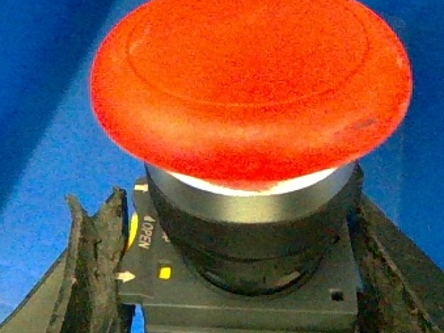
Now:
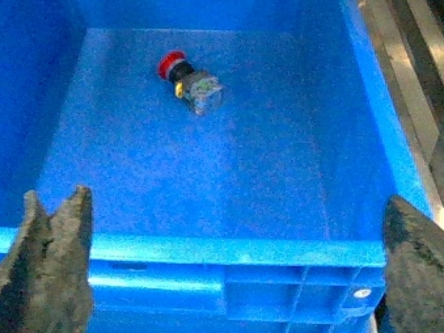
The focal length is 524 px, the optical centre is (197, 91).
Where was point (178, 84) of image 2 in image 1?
hidden
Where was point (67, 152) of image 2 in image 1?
[80, 120]
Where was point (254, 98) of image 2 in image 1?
hidden
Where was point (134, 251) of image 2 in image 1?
out of view
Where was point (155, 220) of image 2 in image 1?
hidden
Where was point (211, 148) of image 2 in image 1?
hidden
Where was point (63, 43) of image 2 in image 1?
out of view
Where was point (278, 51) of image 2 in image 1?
hidden
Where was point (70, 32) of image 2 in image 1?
out of view
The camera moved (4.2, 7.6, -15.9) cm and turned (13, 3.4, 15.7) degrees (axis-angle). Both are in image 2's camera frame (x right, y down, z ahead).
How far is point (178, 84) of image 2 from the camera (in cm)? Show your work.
In image 1: hidden, so can't triangulate
Depth by eye ≈ 59.7 cm
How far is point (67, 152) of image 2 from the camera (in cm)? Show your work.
In image 1: (80, 120)
Lens distortion: small
Without the rotation = (80, 120) rotated by (-13, -3.4, -15.7) degrees = (71, 280)
Disparity in y = 280 − 152 = 128 px
Pixels from centre = 280 − 91 = 189 px
Depth = (focal length × move down − pixels from centre × move ahead) ÷ disparity = (524 × 7.6 − 189 × (-15.9)) ÷ 128 = (3982.4 − (-3005.1)) ÷ 128 = 6987.5 ÷ 128 = 54.6 cm
